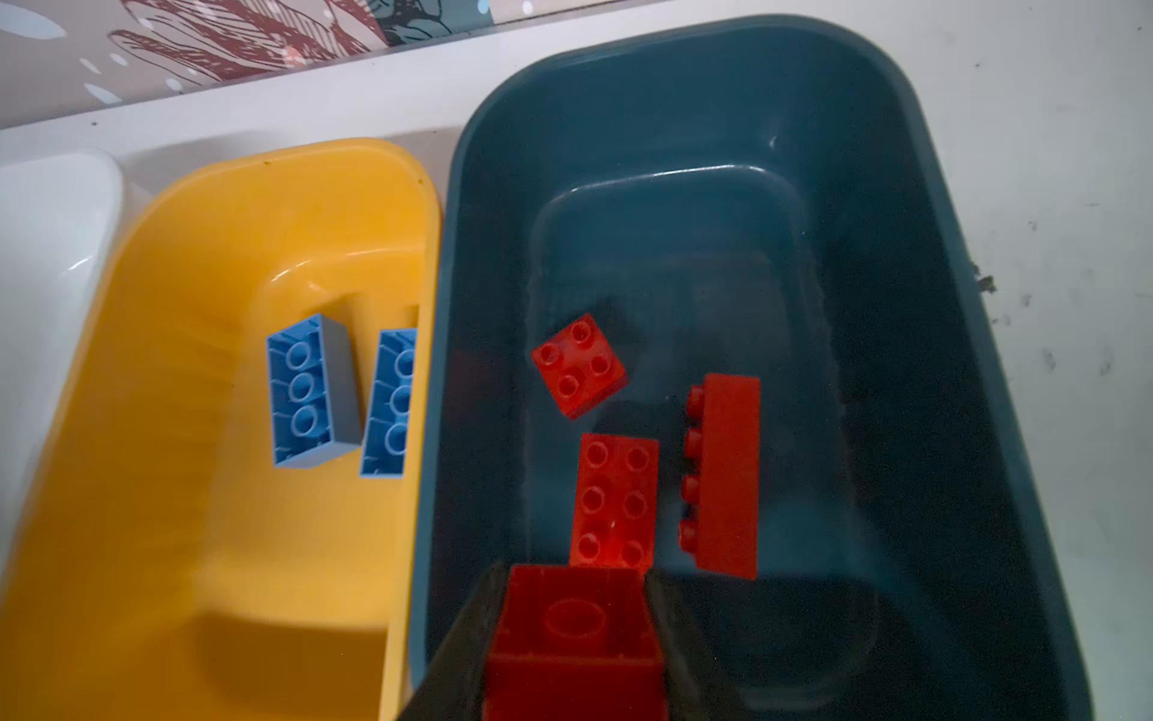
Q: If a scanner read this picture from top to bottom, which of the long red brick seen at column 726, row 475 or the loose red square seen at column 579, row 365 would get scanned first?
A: the loose red square
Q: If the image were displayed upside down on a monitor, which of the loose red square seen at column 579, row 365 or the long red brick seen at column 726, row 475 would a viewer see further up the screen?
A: the long red brick
